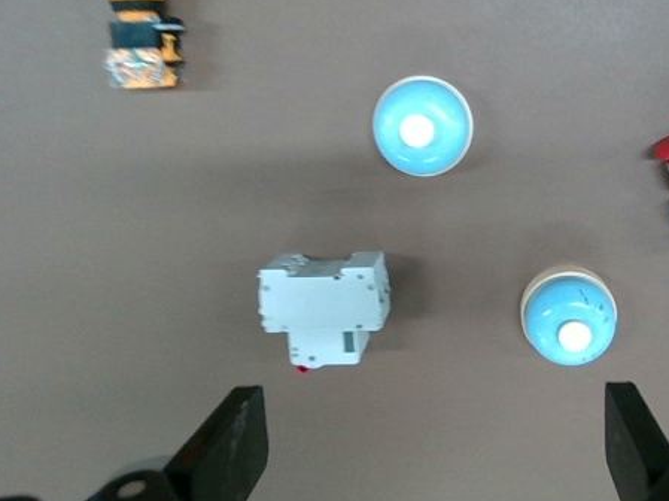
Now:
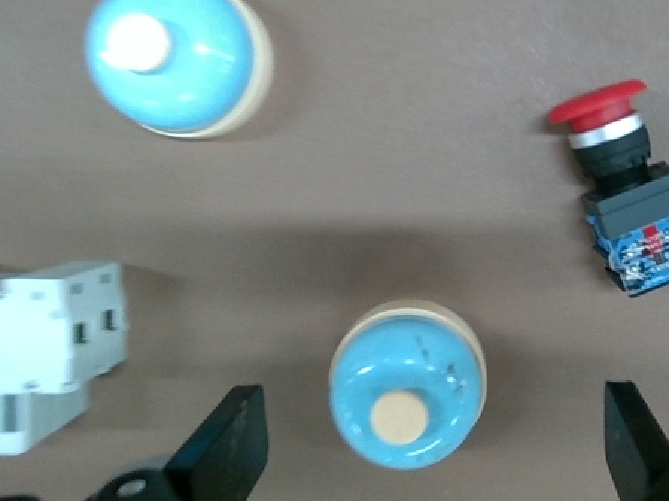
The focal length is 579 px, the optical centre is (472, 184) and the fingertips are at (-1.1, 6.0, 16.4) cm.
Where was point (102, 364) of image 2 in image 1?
[385, 313]
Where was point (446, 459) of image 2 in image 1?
[599, 358]
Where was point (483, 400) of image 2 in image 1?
[616, 323]
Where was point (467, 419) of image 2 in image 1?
[609, 335]
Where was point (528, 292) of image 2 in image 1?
[639, 257]
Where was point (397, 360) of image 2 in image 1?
[569, 304]
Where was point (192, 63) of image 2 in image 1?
[443, 140]
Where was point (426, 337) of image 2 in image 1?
[584, 290]
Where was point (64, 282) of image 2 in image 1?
[373, 268]
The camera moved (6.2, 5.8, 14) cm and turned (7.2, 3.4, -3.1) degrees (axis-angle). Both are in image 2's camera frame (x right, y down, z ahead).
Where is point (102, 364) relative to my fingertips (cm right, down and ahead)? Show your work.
Same point in image 1: (385, 313)
Lens distortion: small
Without the rotation = (385, 313) rotated by (-7.2, -3.4, 3.1) degrees = (336, 388)
Shift in x = 336 − 102 = 234 px
Pixels from centre = 336 − 472 = -136 px
Depth = (focal length × move right − pixels from centre × move ahead) / shift = (579 × 6.2 − (-136) × 14) / 234 = (3589.8 − (-1904)) / 234 = 5493.8 / 234 = 23.5 cm
Right of the camera ≈ -15.3 cm
Down from the camera ≈ 7.4 cm
From the fingertips = (right, down, depth) − fingertips = (-15.3, 7.4, 23.5) − (-1.1, 6.0, 16.4) = (-14.2, 1.4, 7.1) cm
Between the fingers? no
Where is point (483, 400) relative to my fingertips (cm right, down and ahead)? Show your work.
Same point in image 1: (616, 323)
Lens distortion: small
Without the rotation = (616, 323) rotated by (-7.2, -3.4, 3.1) degrees = (575, 407)
Shift in x = 575 − 483 = 92 px
Pixels from centre = 575 − 472 = 103 px
Depth = (focal length × move right − pixels from centre × move ahead) / shift = (579 × 6.2 − 103 × 14) / 92 = (3589.8 − 1442) / 92 = 2147.8 / 92 = 23.3 cm
Right of the camera = (x − centre x) × depth / focal length = (483 − 472) × 23.3 / 579 = 0.4 cm
Down from the camera = (y − centre y) × depth / focal length = (400 − 184) × 23.3 / 579 = 8.7 cm
From the fingertips = (right, down, depth) − fingertips = (0.4, 8.7, 23.3) − (-1.1, 6.0, 16.4) = (1.5, 2.7, 6.9) cm
Between the fingers? no
